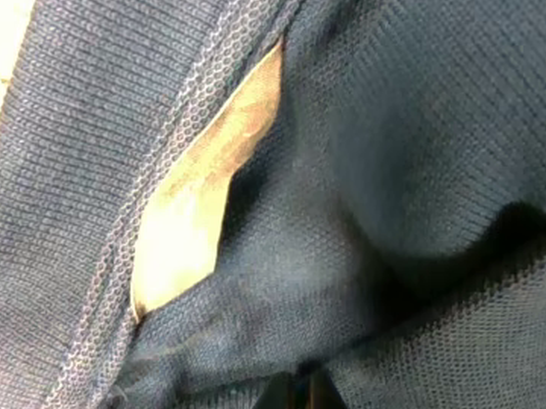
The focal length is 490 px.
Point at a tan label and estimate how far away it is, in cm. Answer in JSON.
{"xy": [181, 220], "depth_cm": 8.2}
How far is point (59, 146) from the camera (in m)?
0.077
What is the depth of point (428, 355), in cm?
8.8
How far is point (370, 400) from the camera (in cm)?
9.6
